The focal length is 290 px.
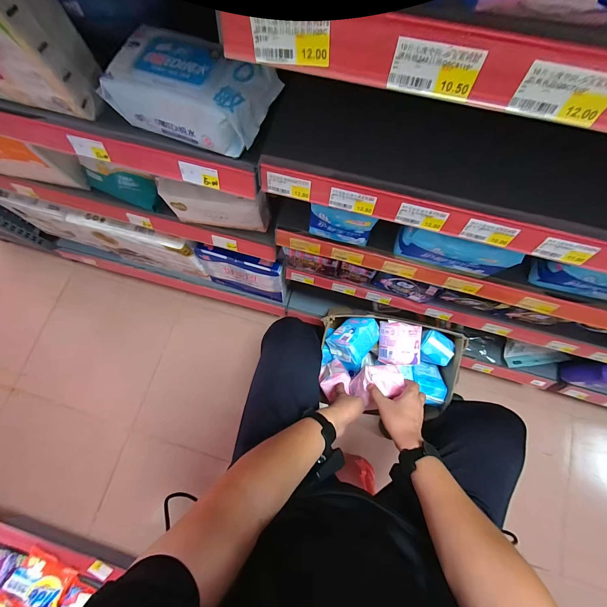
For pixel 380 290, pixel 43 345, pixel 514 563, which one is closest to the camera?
pixel 514 563

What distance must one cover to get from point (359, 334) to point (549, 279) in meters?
0.39

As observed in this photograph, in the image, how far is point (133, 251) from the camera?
0.93m

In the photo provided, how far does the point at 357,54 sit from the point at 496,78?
100mm

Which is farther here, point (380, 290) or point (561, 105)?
point (380, 290)

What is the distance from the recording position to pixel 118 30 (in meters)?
0.39

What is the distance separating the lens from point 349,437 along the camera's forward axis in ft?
3.49

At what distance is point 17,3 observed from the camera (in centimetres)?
31.1

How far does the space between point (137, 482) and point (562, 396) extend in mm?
1475

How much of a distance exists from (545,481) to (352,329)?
3.085 feet

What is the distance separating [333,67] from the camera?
223 millimetres

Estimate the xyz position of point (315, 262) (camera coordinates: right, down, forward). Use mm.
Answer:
(27, -91, 643)

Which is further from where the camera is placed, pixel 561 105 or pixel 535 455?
pixel 535 455

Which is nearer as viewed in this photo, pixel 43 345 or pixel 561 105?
pixel 561 105

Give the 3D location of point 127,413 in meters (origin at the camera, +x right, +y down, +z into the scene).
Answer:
(-0.634, 0.397, 1.044)

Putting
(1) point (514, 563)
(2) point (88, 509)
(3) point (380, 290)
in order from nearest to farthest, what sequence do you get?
1. (1) point (514, 563)
2. (3) point (380, 290)
3. (2) point (88, 509)

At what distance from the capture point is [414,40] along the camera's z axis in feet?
0.65

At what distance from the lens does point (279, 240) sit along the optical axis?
0.56 metres

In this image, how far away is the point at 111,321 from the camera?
45.97 inches

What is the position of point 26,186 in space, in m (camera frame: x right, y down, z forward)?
(-0.683, -0.289, 0.714)

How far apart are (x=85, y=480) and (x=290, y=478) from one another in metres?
1.00

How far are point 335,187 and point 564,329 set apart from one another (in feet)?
2.15

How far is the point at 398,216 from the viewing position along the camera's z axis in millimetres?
380
